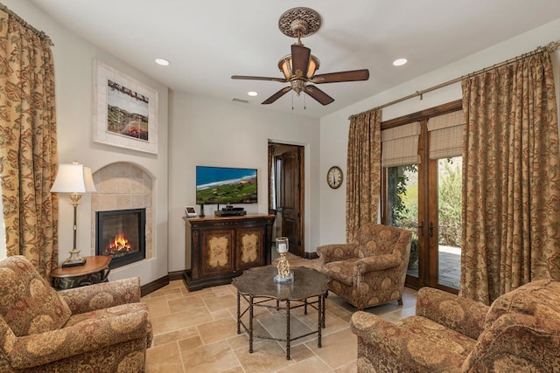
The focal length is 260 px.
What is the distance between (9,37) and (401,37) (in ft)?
11.6

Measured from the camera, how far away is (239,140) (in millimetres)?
4742

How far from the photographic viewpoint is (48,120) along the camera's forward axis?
2.34 m

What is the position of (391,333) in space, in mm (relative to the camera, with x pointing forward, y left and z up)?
(1428, -624, -822)

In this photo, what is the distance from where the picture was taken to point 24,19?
7.29ft

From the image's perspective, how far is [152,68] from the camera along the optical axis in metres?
3.41

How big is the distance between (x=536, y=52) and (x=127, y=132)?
4.62m

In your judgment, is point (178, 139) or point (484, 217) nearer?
point (484, 217)

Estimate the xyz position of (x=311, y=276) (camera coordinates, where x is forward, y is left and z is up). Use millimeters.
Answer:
(2709, -339, -956)

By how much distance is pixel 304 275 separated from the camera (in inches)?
108

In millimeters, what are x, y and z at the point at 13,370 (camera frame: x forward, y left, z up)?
(1280, 1336, -926)

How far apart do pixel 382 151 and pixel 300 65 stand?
8.66ft

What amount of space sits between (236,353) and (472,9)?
3.73 m

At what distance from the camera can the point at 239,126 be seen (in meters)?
4.75

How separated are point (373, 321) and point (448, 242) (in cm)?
250

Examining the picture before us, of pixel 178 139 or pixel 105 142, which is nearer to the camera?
pixel 105 142

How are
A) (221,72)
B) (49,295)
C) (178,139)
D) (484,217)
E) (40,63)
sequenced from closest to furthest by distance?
(49,295)
(40,63)
(484,217)
(221,72)
(178,139)

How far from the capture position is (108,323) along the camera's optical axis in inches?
57.7

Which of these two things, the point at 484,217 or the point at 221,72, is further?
the point at 221,72

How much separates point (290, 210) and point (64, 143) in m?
4.42

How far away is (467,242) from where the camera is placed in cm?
292

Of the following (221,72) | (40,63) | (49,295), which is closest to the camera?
(49,295)

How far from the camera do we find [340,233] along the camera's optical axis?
4.98m
